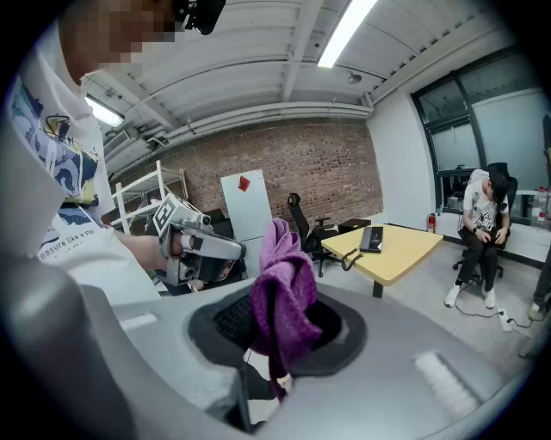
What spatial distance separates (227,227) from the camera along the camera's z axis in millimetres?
1496

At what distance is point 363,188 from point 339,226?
1099mm

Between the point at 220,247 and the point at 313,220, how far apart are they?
7.294 feet

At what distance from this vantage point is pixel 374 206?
238.0 centimetres

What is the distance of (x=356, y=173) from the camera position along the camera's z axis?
2.276 m

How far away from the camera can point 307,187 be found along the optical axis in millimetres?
2204

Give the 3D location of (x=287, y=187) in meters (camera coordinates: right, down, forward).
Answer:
(0.118, -0.517, 2.156)

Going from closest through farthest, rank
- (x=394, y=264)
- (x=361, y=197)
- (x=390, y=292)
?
(x=394, y=264), (x=390, y=292), (x=361, y=197)

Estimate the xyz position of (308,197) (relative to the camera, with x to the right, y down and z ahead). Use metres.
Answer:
(0.482, -0.370, 2.227)

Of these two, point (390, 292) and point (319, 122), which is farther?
point (319, 122)

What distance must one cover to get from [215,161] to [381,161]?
10.364 feet

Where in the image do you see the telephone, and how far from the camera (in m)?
(374,240), 0.609 m

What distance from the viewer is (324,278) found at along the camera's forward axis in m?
1.521

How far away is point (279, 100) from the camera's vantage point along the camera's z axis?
5.911 feet

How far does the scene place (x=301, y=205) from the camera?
7.316 feet

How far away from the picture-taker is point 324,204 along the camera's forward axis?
2.282 metres

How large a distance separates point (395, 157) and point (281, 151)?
2.125 metres

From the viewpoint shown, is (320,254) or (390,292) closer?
(390,292)
